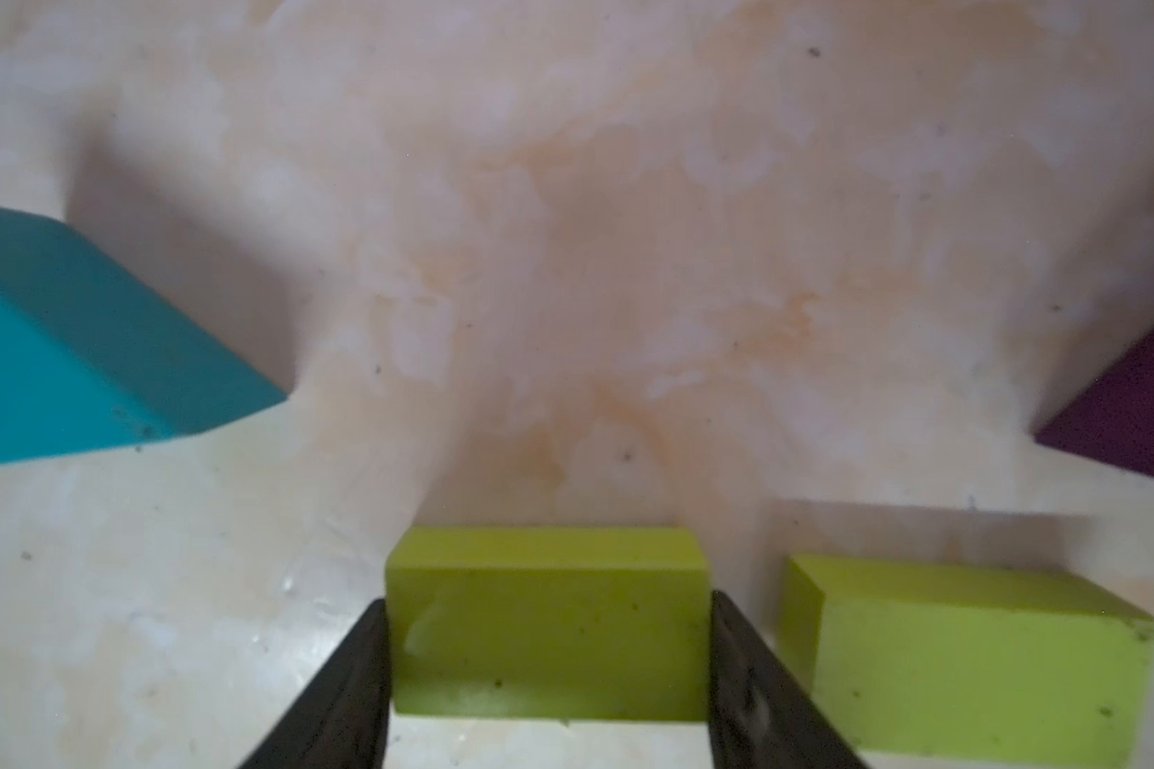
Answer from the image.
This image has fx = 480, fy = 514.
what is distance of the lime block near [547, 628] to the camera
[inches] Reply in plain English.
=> From where the picture was taken, the lime block near [547, 628] is about 3 inches away.
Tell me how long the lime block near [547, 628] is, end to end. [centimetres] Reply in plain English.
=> Tip to tip, the lime block near [547, 628] measures about 6 centimetres.
